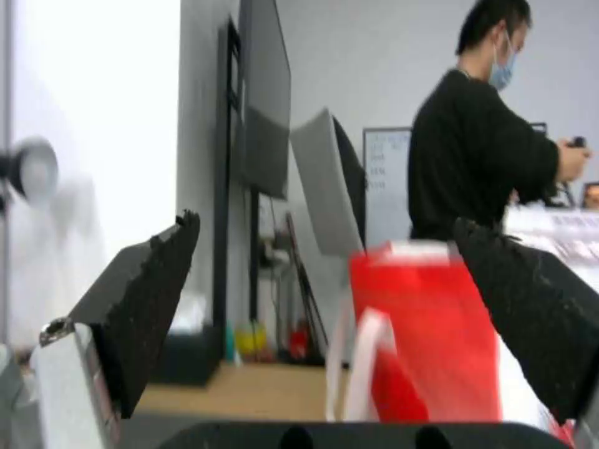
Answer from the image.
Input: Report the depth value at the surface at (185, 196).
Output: 92.4 cm.
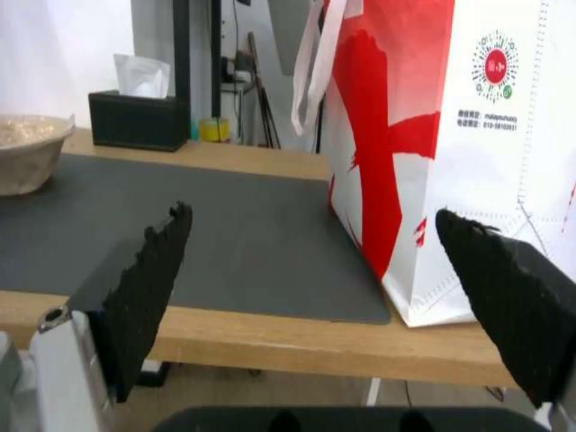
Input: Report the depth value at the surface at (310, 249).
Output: 40.7 cm.
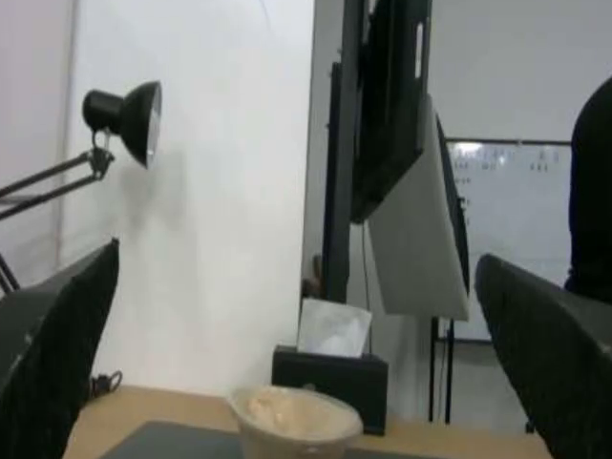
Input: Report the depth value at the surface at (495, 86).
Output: 306.6 cm.
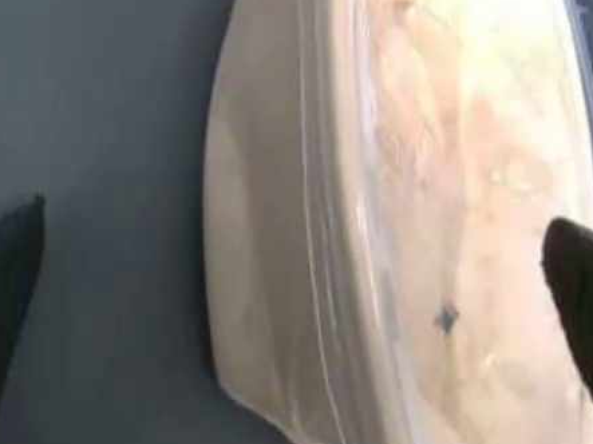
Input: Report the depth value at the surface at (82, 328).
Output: 12.7 cm.
